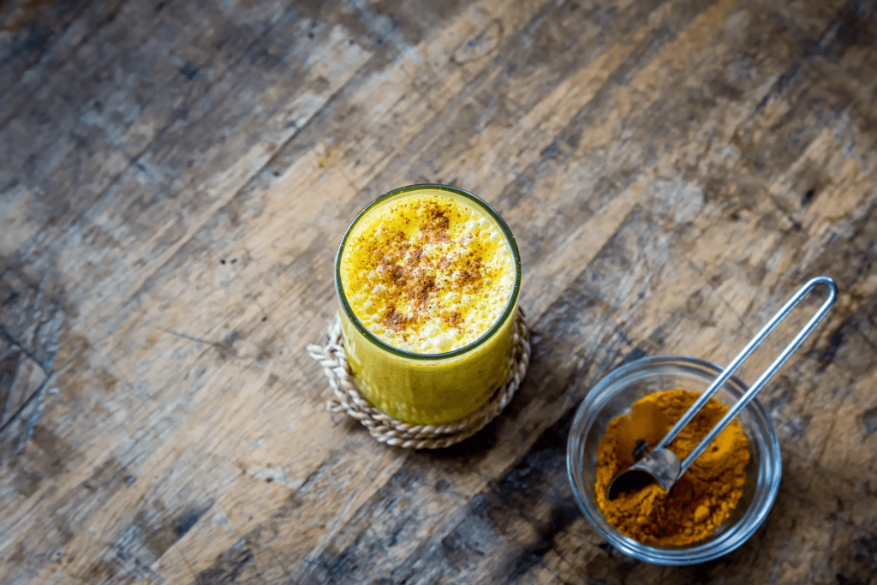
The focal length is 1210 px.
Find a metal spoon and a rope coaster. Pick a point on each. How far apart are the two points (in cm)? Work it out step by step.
Metal spoon: pixel (665, 457), depth ≈ 53.1 cm
Rope coaster: pixel (414, 432), depth ≈ 54.3 cm
Offset across the image ≈ 11.0 cm
Depth offset = 54.3 − 53.1 = 1.2 cm
Distance = √(offset across the image² + depth offset²) = √(11.0² + 1.2²) = 11.1 cm
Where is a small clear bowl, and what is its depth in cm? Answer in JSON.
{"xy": [621, 403], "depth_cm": 56.7}
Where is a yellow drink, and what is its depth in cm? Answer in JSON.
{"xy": [428, 302], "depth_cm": 49.2}
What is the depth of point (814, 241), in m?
0.575
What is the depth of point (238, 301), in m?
0.570
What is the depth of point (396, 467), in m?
0.556
